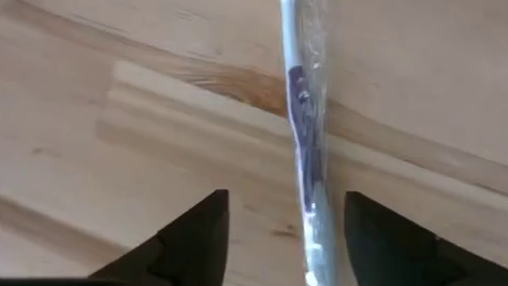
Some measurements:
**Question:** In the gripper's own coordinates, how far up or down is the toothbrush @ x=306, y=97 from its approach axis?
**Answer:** 25 mm up.

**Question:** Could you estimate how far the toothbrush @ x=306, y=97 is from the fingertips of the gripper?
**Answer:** 63 mm.

